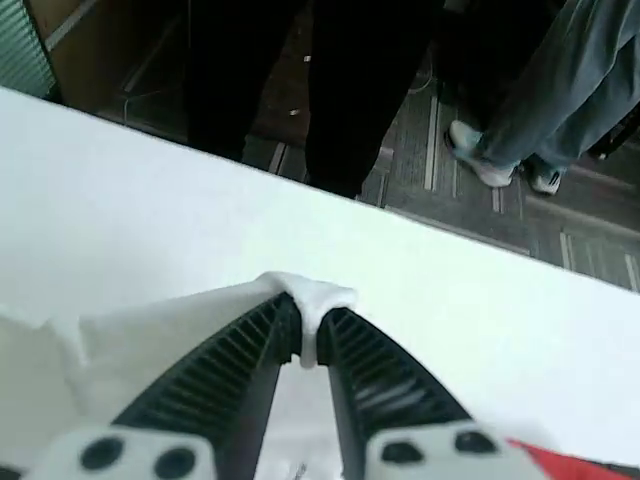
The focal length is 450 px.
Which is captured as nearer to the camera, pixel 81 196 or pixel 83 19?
pixel 81 196

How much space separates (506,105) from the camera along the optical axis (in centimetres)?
131.8

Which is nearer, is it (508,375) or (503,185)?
(508,375)

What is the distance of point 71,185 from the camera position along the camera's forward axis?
34.3cm

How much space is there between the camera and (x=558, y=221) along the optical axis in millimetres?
1437

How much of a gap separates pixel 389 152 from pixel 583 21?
0.596m

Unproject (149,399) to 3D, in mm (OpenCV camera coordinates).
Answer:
(-35, 31, 88)

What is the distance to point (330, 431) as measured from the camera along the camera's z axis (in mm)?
279

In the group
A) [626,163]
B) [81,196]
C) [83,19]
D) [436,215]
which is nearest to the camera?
[81,196]

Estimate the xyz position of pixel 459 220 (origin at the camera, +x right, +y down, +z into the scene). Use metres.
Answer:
(0.386, -0.059, 1.341)

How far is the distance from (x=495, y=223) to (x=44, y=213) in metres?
1.262

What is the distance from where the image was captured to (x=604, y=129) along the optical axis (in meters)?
1.286

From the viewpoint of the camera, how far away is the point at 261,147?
1.277 metres

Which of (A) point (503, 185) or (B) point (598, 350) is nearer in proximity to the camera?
(B) point (598, 350)

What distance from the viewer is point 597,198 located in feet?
5.055

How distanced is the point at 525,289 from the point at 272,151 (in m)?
0.993

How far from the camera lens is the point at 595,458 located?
12.87 inches

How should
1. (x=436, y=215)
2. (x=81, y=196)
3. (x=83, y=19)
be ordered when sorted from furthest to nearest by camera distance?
1. (x=436, y=215)
2. (x=83, y=19)
3. (x=81, y=196)

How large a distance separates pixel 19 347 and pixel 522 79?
1336mm

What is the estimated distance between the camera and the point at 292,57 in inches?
56.26

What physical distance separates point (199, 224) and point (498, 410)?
0.863 ft

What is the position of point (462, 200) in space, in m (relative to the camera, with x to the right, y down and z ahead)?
(0.409, -0.123, 1.387)

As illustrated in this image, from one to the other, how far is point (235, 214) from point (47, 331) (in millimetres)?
150
